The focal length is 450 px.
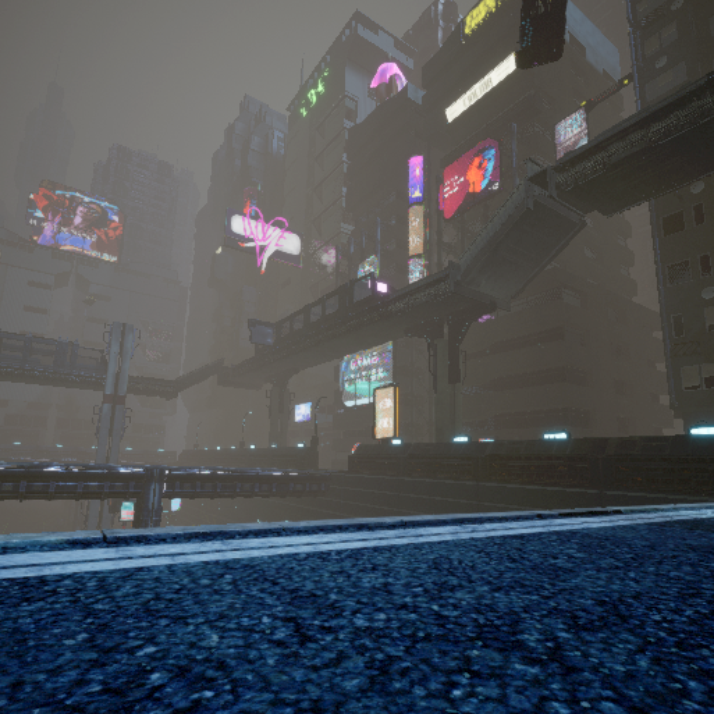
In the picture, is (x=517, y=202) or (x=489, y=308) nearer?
(x=517, y=202)

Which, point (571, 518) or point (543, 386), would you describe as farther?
point (543, 386)

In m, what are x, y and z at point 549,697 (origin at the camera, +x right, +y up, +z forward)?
(0.44, -0.78, 1.01)

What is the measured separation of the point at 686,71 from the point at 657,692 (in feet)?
121

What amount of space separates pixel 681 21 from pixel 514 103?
12.0 metres

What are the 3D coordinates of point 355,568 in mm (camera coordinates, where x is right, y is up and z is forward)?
(-11, -1063, 2177)

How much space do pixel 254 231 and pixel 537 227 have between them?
56587 mm

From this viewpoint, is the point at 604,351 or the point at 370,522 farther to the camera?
the point at 604,351

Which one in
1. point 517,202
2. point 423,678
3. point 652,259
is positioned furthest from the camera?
point 652,259

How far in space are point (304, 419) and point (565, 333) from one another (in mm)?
43477

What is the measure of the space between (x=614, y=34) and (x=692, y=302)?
85348mm

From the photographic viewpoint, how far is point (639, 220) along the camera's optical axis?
73658 mm

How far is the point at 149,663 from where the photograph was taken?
1.05 meters

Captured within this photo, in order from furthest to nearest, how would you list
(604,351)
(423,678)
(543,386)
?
1. (604,351)
2. (543,386)
3. (423,678)

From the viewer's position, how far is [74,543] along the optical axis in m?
2.54

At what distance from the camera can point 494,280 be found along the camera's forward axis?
27918 millimetres

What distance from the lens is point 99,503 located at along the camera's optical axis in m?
43.4

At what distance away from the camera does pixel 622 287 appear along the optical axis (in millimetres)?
42513

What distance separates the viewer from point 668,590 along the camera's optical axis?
2.04 meters

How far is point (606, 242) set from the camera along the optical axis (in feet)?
138

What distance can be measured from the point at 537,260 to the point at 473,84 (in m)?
24.5

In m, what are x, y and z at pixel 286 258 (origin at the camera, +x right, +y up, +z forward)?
(-12.32, 16.67, 76.40)

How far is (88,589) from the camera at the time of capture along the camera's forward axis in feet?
5.33
